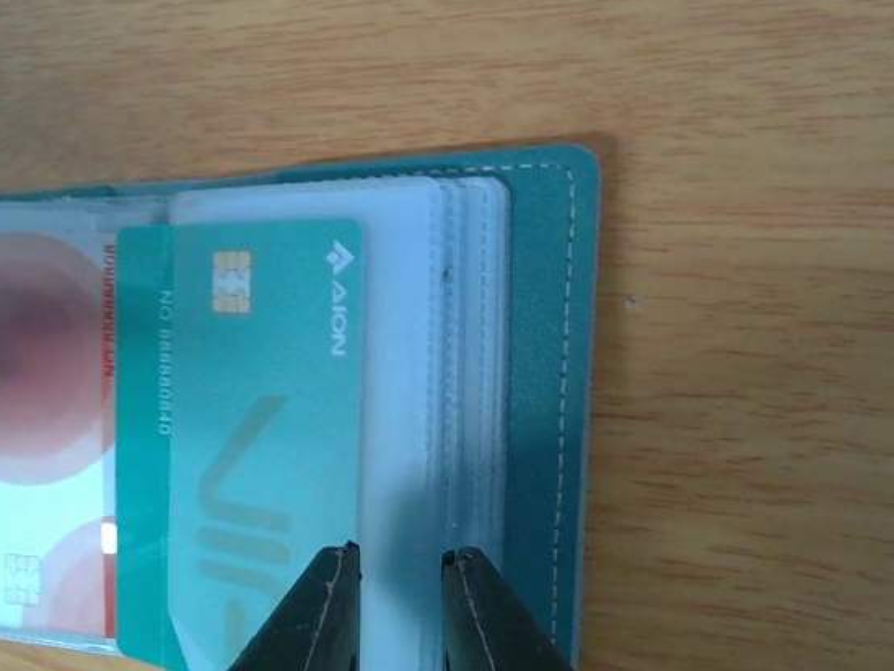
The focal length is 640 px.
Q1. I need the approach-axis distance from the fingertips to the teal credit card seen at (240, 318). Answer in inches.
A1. 1.3

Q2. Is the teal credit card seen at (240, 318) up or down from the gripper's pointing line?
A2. up

